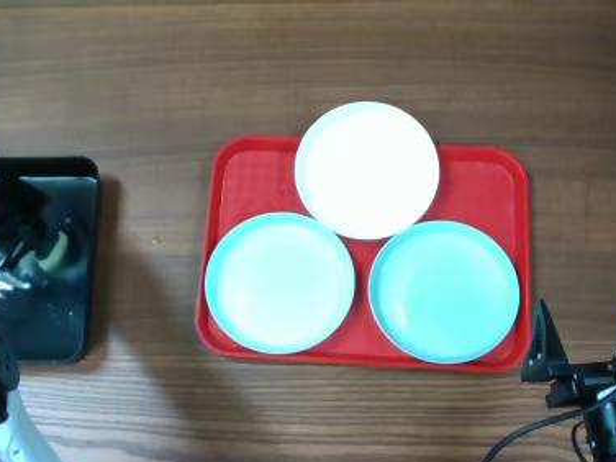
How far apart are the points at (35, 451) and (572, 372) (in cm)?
46.8
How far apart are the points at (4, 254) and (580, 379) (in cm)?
63.2
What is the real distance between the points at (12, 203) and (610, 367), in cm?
63.8
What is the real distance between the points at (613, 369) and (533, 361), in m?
0.078
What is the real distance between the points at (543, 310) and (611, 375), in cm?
8.8
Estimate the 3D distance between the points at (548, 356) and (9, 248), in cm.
59.8
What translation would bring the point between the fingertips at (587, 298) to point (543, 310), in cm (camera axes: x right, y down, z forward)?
-5.0, 1.1, -2.2
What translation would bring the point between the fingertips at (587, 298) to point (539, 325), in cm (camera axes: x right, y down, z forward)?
-5.0, 2.6, -1.0
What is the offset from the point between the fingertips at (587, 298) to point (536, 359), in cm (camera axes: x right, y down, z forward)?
-5.3, 5.9, -1.0
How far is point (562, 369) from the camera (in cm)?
67.6
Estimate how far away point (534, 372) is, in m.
0.706
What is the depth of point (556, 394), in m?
0.717
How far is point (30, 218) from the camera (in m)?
0.858
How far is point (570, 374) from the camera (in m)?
0.681
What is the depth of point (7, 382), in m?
0.532
